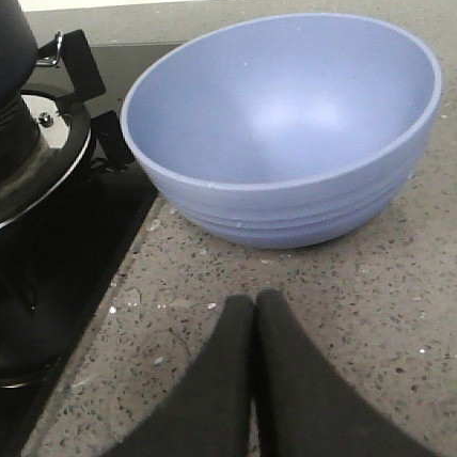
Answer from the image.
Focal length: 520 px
the blue bowl physical width (cm) = 12
estimated depth of the blue bowl (cm) = 31
